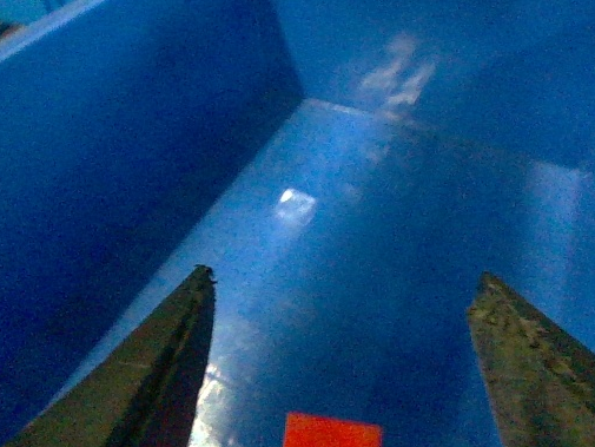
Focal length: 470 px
How far away from the fingertips is the large deep blue bin @ (350, 119) (inches)? Just the number. -> 14.8
